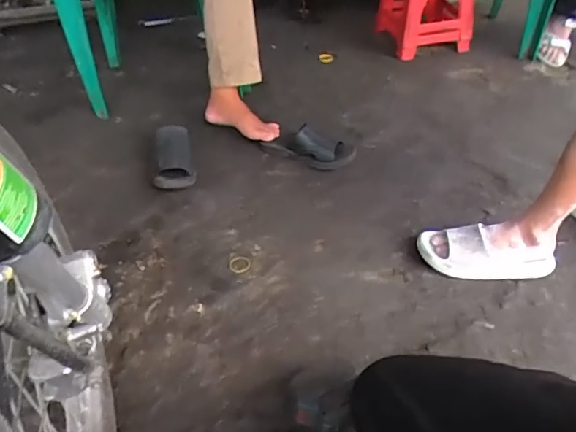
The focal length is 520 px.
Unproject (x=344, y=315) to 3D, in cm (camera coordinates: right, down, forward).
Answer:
(10.7, 18.8, 98.1)

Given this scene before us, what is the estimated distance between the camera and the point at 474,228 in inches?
41.76

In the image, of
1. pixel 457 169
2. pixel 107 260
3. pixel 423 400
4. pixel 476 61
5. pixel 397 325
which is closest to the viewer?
pixel 423 400

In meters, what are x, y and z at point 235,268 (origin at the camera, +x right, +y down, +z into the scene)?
(-0.108, 0.108, 1.076)

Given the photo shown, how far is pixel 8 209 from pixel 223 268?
2.395ft

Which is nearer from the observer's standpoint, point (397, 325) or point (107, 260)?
point (397, 325)

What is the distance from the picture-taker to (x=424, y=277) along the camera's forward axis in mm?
1053

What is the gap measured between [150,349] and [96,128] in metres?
0.86

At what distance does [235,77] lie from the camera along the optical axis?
1.39 meters

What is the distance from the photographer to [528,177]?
138.2 centimetres

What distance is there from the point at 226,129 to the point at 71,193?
0.45 metres

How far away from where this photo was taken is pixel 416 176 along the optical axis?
1326 millimetres

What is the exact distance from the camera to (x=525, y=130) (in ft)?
4.97

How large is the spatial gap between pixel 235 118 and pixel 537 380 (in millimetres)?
1038

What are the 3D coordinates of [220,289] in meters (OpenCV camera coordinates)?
(-0.134, 0.146, 1.031)

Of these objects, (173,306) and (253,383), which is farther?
(173,306)

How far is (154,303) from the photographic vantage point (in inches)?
39.26

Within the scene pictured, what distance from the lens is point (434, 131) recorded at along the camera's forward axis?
148.4 centimetres

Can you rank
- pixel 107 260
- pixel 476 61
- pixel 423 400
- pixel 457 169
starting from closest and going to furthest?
pixel 423 400
pixel 107 260
pixel 457 169
pixel 476 61

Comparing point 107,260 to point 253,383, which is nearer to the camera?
point 253,383

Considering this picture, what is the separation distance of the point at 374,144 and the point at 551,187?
0.55 meters

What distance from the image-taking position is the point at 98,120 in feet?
5.08

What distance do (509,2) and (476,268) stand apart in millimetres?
1473
